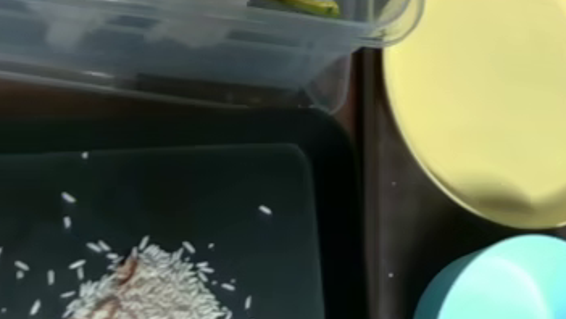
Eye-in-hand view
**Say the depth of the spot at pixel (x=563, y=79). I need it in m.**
The depth is 0.332 metres.

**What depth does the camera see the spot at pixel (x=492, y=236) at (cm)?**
I'd estimate 30.8 centimetres.

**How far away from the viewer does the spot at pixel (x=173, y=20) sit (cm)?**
Its depth is about 18.0 centimetres.

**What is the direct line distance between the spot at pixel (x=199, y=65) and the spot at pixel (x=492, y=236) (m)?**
Around 0.196 metres.

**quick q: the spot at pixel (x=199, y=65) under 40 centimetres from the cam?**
Yep.

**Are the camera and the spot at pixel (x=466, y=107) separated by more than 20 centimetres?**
Yep.

